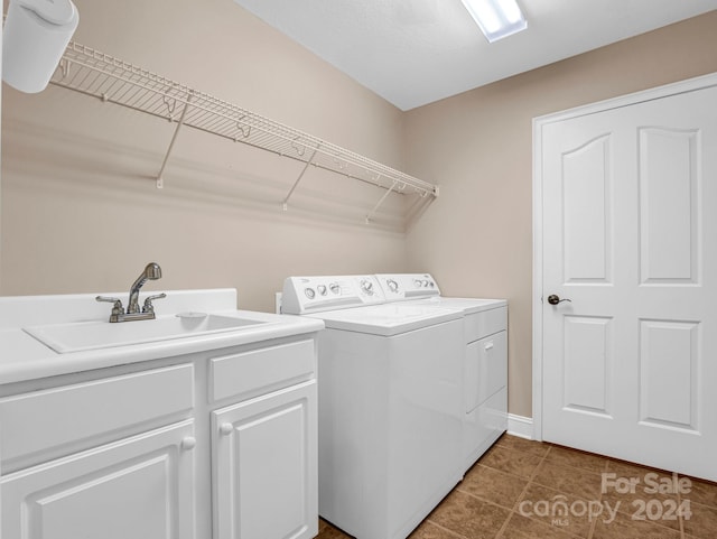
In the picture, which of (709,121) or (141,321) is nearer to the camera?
(141,321)

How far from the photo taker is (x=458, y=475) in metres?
1.88

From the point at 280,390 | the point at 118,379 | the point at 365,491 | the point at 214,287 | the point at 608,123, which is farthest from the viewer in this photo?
the point at 608,123

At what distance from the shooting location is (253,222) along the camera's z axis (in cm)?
191

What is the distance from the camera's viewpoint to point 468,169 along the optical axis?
8.84ft

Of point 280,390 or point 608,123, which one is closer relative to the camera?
point 280,390

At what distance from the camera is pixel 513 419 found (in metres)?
2.48

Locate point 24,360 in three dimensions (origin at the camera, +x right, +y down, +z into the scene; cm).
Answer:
(-68, 18, 77)

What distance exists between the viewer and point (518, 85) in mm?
2479

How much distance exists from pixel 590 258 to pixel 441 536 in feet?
5.48

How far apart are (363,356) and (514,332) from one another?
4.68ft

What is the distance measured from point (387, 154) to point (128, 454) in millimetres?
2456

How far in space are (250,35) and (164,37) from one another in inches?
18.1

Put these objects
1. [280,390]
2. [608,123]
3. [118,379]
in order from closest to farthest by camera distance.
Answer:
[118,379]
[280,390]
[608,123]

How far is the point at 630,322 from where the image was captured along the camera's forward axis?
2.10 meters

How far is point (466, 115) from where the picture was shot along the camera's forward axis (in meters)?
2.71

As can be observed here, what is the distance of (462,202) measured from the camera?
272cm

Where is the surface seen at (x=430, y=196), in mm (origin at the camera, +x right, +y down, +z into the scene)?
(549, -553, 2883)

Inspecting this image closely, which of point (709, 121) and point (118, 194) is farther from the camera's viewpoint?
point (709, 121)

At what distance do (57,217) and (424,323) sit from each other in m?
1.41

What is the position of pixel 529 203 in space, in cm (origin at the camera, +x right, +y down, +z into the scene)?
(109, -42, 243)

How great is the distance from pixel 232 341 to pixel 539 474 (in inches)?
71.2

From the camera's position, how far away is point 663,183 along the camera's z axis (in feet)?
6.57
